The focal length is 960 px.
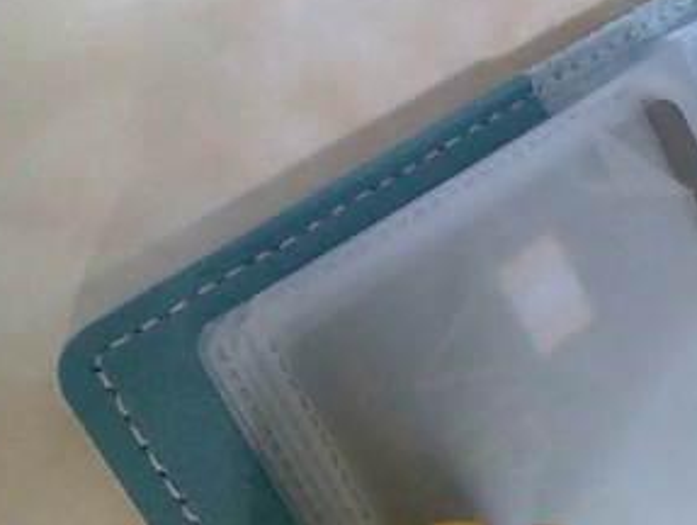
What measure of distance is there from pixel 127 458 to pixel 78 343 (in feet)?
0.038

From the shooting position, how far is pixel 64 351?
3.67 inches

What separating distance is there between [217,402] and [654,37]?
0.220 ft

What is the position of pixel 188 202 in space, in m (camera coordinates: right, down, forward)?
(-0.015, -0.006, 0.098)

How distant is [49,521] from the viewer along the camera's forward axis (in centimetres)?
9.3

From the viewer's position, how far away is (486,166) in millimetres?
100

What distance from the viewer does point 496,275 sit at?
100mm

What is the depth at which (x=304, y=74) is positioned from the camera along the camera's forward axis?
10.2cm

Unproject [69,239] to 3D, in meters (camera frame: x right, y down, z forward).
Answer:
(-0.026, -0.002, 0.094)

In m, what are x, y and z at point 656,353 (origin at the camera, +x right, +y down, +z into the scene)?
(0.035, 0.010, 0.105)

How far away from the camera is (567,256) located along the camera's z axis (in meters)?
0.102

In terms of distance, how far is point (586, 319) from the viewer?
10.3 centimetres

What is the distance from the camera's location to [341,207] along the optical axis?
10.0 cm

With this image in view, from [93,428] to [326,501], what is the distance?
2.3 cm

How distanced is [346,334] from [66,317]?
2.6 cm

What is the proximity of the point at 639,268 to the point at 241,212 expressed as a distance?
0.144ft

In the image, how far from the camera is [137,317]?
95 millimetres
